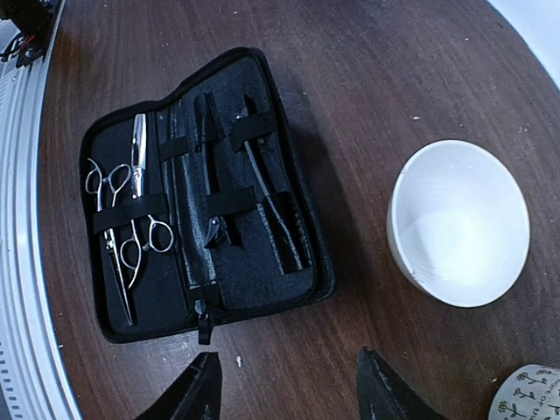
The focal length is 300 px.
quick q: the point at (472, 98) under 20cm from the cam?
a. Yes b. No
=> b. No
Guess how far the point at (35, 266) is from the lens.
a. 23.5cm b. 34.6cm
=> a. 23.5cm
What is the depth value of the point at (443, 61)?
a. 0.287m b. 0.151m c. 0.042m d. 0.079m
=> a. 0.287m
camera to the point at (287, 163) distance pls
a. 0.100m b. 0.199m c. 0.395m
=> b. 0.199m
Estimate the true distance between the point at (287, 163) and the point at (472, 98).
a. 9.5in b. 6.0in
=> a. 9.5in
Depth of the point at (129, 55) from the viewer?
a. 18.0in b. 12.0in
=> b. 12.0in
